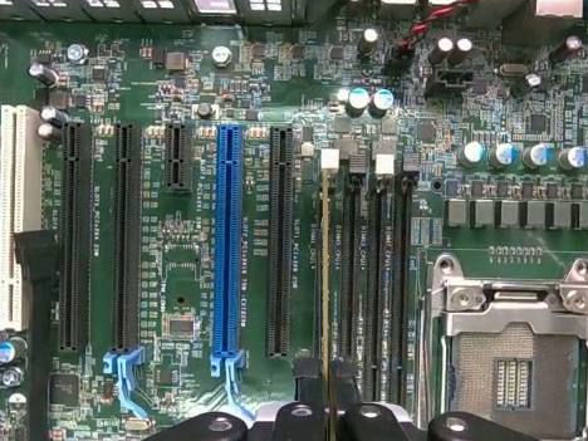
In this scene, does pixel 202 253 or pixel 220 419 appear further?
pixel 202 253

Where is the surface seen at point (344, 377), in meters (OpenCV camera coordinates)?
(0.015, 0.045, 0.140)

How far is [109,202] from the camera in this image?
20.1cm

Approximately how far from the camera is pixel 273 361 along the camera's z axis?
200 mm

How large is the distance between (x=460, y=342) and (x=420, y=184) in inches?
2.58

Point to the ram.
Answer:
(327, 295)

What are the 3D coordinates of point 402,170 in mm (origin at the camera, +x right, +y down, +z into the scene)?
(40, -19, 183)

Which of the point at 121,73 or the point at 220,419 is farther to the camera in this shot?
the point at 121,73

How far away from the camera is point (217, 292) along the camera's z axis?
0.625 ft

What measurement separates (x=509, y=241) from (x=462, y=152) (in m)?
0.042

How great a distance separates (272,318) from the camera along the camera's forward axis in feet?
0.633

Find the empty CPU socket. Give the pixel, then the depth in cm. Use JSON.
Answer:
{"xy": [515, 351], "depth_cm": 19.6}

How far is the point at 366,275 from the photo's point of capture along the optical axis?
19.8 centimetres

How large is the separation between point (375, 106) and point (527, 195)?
7.2 cm

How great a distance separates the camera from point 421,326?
7.81 inches

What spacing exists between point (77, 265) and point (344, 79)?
0.427 feet

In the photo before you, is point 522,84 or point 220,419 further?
point 522,84

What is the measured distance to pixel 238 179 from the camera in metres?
0.192

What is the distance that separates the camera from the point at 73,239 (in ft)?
0.631
